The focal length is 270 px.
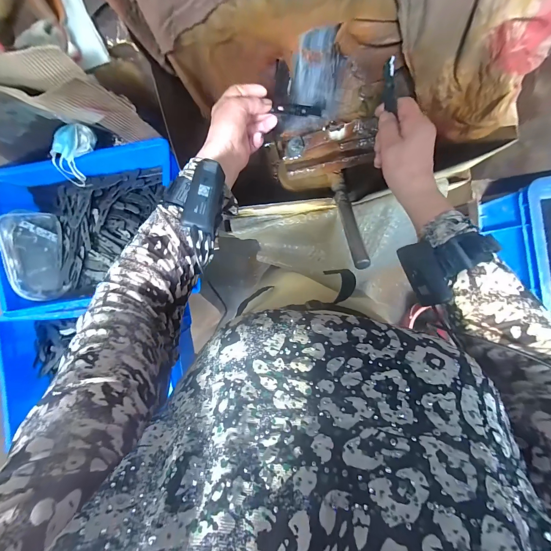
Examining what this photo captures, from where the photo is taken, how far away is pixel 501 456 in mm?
162

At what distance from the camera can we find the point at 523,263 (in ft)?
1.598

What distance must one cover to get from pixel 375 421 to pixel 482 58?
51.0cm

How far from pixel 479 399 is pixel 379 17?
0.484 meters

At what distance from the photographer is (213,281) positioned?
51.78 inches

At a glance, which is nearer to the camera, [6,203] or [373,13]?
[373,13]

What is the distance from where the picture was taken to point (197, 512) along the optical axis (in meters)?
0.140

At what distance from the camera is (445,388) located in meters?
0.184

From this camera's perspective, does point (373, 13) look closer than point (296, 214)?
Yes

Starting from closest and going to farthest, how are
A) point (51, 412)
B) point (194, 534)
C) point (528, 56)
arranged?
point (194, 534), point (51, 412), point (528, 56)

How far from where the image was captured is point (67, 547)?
0.399 feet

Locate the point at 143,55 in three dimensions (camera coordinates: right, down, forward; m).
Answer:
(-0.199, -0.332, 0.416)

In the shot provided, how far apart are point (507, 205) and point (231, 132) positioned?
0.514 meters

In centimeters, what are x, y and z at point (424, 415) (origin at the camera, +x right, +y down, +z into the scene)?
(9.4, 8.8, 17.3)

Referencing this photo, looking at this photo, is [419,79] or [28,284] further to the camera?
[28,284]

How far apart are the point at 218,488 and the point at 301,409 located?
6.2 cm

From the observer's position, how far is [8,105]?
1.394 feet

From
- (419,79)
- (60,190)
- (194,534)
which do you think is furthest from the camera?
(60,190)

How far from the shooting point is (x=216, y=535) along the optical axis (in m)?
0.128

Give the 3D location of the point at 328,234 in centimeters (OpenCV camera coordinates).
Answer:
(10.4, -8.1, 53.9)

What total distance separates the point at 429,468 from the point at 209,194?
282mm

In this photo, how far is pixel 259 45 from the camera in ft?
1.349

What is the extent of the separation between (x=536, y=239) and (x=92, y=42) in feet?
2.371
